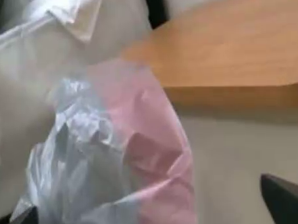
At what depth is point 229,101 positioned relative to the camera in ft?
0.82

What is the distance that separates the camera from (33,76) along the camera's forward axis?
1.777 ft

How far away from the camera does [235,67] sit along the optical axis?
10.92 inches

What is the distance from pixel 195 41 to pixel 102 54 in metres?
0.26

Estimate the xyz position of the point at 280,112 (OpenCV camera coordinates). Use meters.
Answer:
(0.097, 0.001, 0.244)

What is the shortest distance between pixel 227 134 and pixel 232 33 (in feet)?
0.41

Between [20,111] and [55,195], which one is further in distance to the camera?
[20,111]

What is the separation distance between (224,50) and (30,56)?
35.2 cm

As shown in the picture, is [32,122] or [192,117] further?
[32,122]

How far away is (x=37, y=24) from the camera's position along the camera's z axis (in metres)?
0.56

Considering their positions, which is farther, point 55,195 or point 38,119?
point 38,119

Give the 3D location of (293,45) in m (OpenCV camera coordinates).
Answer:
(0.117, -0.040, 0.271)

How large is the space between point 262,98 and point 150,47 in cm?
28.7

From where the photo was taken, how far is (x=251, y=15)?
0.42 meters

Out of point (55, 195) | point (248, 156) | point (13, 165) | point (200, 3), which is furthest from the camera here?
point (200, 3)

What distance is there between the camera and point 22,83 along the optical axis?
0.53 metres

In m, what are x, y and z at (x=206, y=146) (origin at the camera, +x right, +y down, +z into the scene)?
(0.055, 0.026, 0.316)

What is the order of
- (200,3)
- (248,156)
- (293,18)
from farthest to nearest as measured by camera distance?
(200,3) > (293,18) > (248,156)

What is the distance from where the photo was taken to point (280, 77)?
0.744 ft

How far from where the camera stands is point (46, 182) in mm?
207

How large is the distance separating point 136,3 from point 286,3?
0.37 m

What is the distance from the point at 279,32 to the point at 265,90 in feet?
0.36

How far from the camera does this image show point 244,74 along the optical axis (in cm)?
25.7
